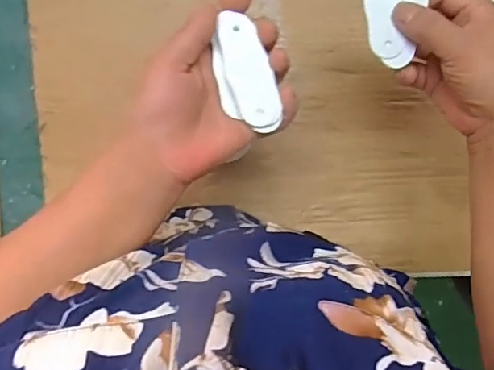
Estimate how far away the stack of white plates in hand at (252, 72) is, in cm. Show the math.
Endpoints: (231, 10), (259, 134)
Actual span ≈ 8.8 cm
Apparent span = sqrt((259 - 231)^2 + (134 - 10)^2) = 127 px
Focal length ≈ 510 px
Depth = focal length * actual span / apparent span = 510 * 8.8 / 127 = 35.3 cm
